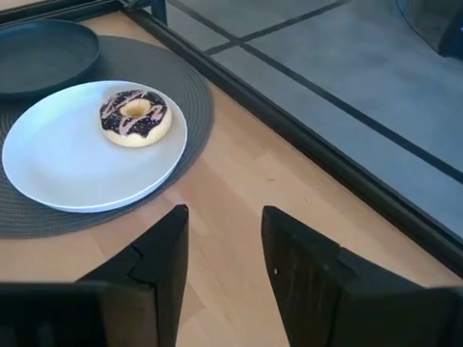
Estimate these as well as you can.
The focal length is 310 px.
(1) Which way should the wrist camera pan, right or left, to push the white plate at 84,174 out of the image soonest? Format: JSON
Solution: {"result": "right"}
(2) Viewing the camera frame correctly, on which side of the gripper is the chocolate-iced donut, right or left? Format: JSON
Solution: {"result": "left"}
